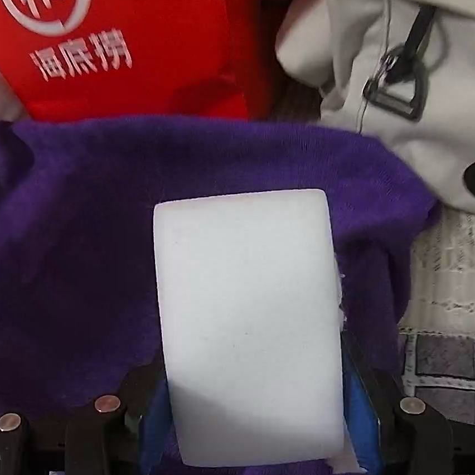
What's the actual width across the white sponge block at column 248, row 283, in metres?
It measures about 0.055 metres.
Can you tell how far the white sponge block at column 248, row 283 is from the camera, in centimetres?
10.2 centimetres from the camera.
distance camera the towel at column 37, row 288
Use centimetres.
Looks like 19.8 centimetres.
